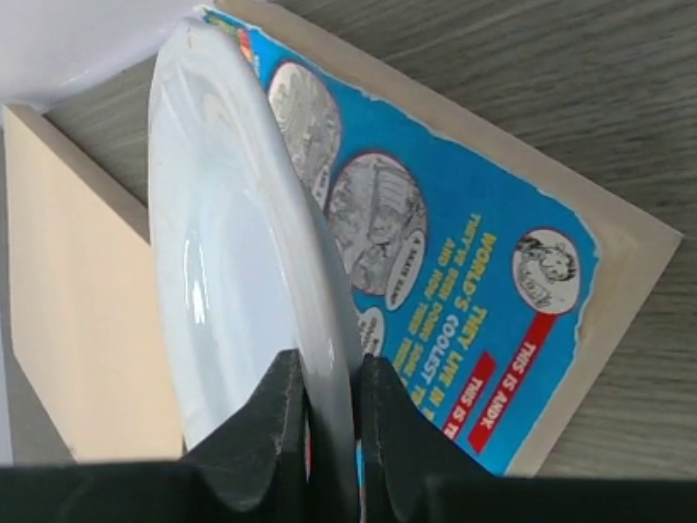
viewer distance to pixel <425, 135> = 19.4 centimeters
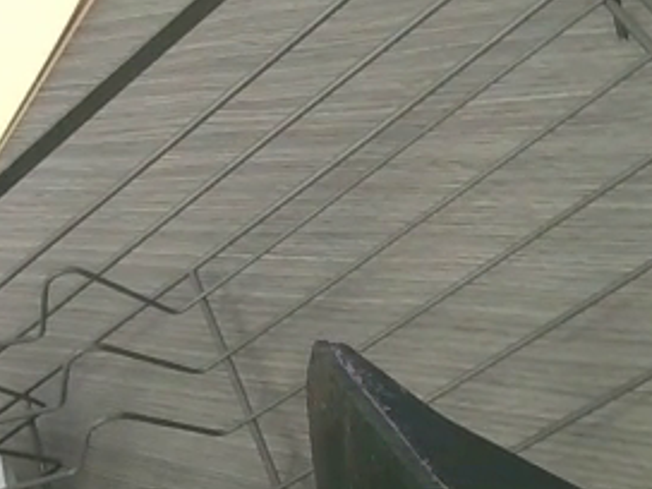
viewer distance to pixel <75, 463> = 42.9 centimeters
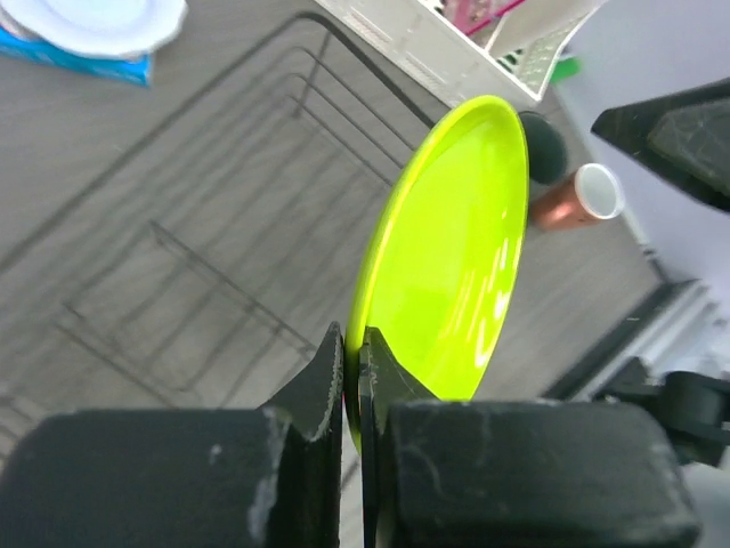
viewer distance to pixel <55, 24> = 36.5 centimeters
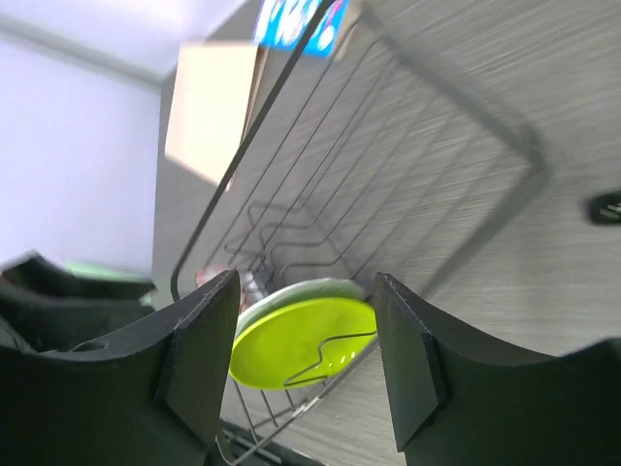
viewer distance to pixel <132, 218> = 85.0 centimeters
